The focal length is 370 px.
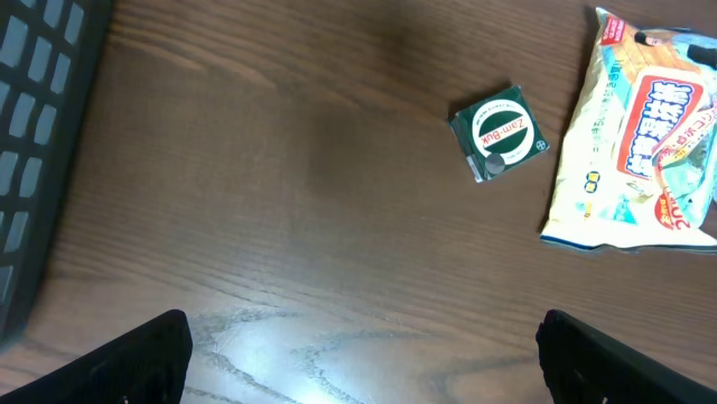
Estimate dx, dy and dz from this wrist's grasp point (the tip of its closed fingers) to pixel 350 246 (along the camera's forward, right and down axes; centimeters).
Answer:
(21.3, -0.9, 0.3)

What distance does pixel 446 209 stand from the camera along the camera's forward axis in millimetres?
320

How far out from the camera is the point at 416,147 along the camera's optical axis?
1.051 feet

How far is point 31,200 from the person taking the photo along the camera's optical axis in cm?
24.5

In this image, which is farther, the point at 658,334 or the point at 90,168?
the point at 658,334

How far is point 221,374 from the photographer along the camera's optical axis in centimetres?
29.1

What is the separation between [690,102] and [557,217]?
127mm

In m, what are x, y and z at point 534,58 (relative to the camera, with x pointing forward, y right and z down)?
(0.339, 0.162, -0.135)

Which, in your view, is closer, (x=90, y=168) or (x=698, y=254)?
(x=90, y=168)

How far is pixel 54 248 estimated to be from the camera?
0.282m

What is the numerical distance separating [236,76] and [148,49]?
0.075m

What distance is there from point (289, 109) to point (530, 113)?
0.204m

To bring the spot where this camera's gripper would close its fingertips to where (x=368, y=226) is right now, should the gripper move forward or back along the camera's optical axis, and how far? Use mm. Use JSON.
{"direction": "forward", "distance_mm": 216}

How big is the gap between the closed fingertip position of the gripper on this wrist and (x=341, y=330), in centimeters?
22.1

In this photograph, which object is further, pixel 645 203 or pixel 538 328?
pixel 538 328

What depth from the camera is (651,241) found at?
0.290m

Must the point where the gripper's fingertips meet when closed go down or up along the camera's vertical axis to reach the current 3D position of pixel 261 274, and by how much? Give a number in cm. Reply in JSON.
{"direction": "down", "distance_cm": 2.5}

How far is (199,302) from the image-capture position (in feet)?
0.959

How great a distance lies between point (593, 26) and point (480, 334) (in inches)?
12.28

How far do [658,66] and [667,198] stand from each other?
0.103m

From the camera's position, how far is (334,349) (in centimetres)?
30.1

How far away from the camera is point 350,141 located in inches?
12.37

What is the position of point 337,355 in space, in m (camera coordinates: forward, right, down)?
(0.302, -0.020, 0.126)

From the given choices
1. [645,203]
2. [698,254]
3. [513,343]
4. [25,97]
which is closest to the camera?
[25,97]

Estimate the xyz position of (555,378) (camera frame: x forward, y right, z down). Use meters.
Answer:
(0.086, 0.046, 0.042)

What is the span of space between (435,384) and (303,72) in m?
0.290

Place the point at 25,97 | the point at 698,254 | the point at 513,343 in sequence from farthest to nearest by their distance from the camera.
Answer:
the point at 698,254, the point at 513,343, the point at 25,97
